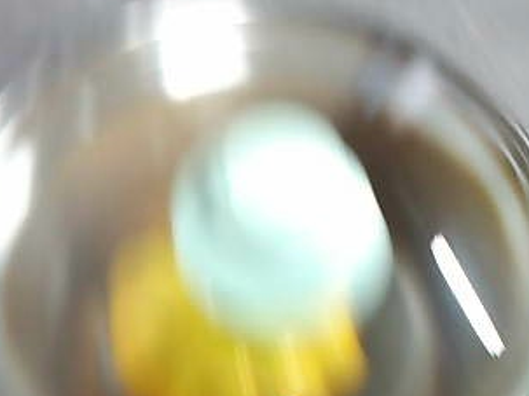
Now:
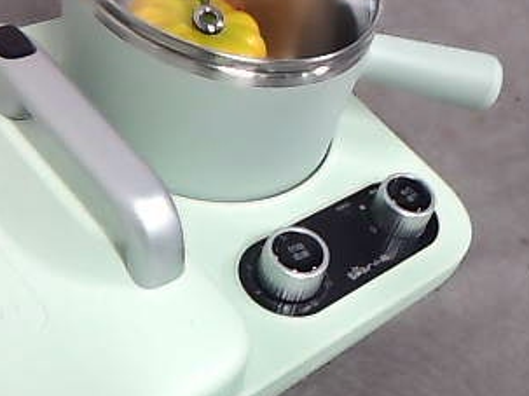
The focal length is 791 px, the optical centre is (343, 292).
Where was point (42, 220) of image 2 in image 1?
out of view
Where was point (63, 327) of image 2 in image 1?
out of view
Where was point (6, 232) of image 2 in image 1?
out of view
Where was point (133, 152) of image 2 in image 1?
out of view
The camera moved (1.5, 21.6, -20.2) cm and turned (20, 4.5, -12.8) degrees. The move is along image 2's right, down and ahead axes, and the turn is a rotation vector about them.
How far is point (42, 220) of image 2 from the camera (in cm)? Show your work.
Match in image 1: out of view, so can't triangulate
Depth by eye ≈ 33.6 cm
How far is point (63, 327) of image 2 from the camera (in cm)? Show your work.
Match in image 1: out of view, so can't triangulate
Depth by eye ≈ 31.1 cm
